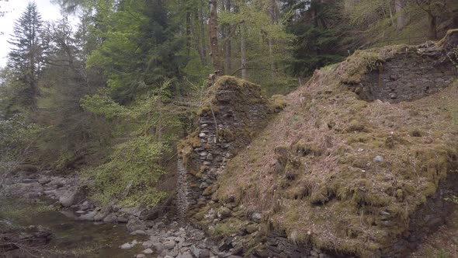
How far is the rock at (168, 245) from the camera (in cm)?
784.0
